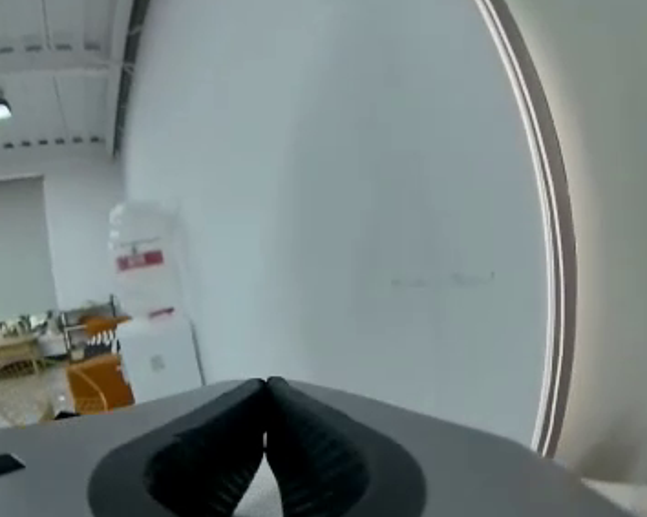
The distance separating the surface at (46, 216) and the surface at (63, 94) is roughly 2.25 meters.
The distance separating the surface at (318, 369) and the surface at (75, 170) is roughly 5.15 meters.
The distance separating the surface at (476, 358) and the surface at (28, 75) is roughly 3.49 meters.
The depth of the surface at (75, 170) is 3.26 meters.
In this photo, of the surface at (86, 150) and the surface at (28, 75), the more distant one is the surface at (86, 150).
The range from the camera to the surface at (476, 358) is 0.30 meters.
